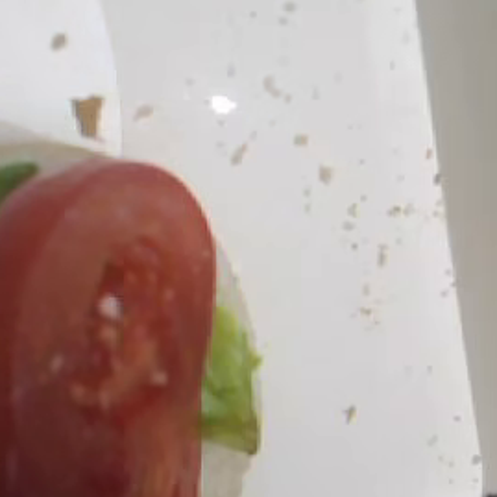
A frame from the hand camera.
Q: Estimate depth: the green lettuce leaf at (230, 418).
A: Approx. 16.5 centimeters.
